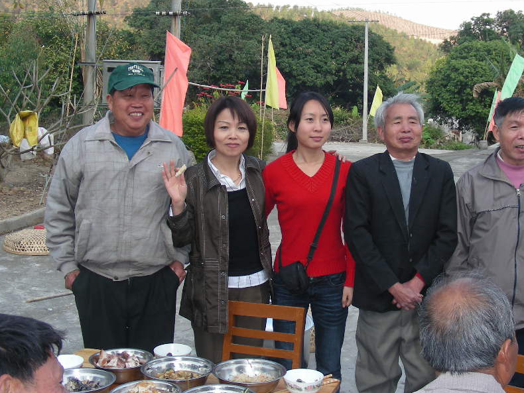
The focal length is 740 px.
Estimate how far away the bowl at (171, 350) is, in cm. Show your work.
Edges: (153, 350), (193, 349)
True size ≈ 12.8 cm
Apparent size = sqrt((193 - 153)^2 + (350 - 349)^2) = 40 px
Distance = focal length * true size / apparent size = 740 * 12.8 / 40 = 236.8 cm
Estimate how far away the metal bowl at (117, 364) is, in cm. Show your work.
Edges: (90, 363), (153, 356)
True size ≈ 19.9 cm
Apparent size = sqrt((153 - 90)^2 + (363 - 356)^2) = 63 px
Distance = focal length * true size / apparent size = 740 * 19.9 / 63 = 233.7 cm
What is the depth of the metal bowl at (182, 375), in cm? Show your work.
Edges: (142, 373), (211, 373)
True size ≈ 20.7 cm
Apparent size = 211 - 142 = 69 px
Distance = focal length * true size / apparent size = 740 * 20.7 / 69 = 222.0 cm
